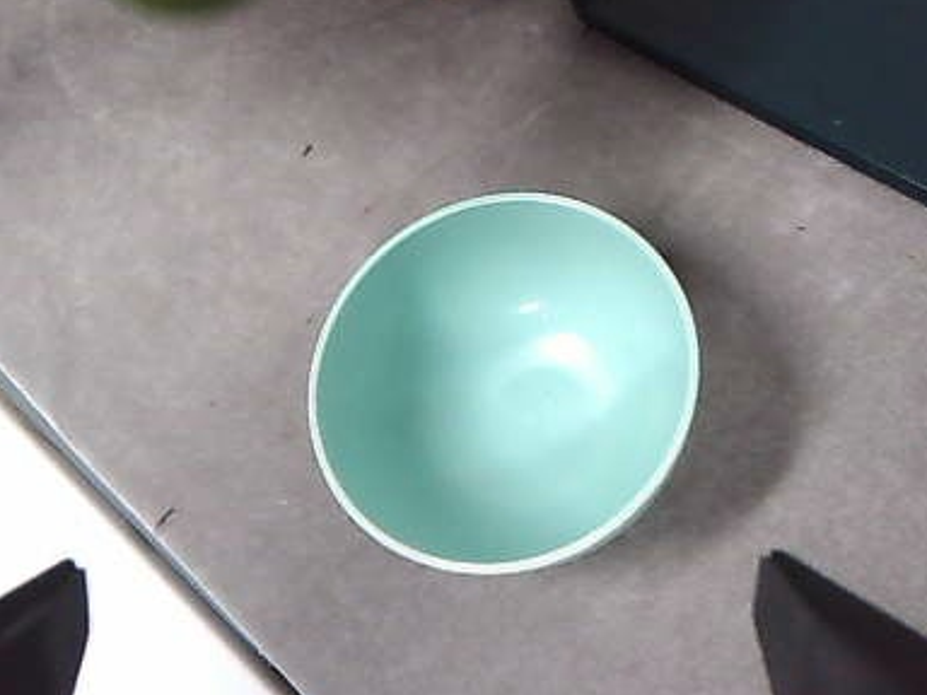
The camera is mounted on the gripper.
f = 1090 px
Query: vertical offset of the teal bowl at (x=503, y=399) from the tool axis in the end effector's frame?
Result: down: 0.084 meters
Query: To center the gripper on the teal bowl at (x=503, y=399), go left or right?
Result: right
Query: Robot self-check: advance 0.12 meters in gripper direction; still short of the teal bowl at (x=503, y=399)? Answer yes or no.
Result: yes
